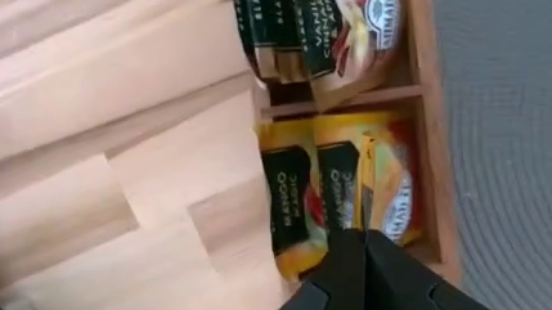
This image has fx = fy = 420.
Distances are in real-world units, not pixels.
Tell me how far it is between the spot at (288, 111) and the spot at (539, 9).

Around 0.149 m, point to point.

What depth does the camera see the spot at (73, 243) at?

The spot at (73, 243) sits about 0.249 m away.

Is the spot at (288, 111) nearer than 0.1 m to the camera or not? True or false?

false

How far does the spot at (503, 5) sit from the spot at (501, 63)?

That's roughly 0.029 m.

